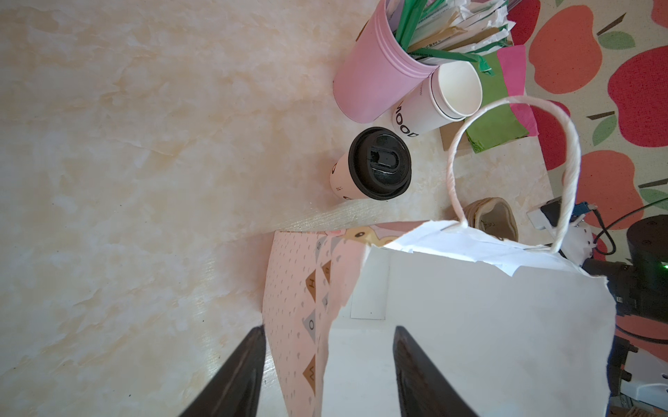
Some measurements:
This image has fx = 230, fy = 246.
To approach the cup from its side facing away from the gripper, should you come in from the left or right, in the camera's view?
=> right
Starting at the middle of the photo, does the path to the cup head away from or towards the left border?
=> away from
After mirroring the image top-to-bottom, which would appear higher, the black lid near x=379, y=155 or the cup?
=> the black lid
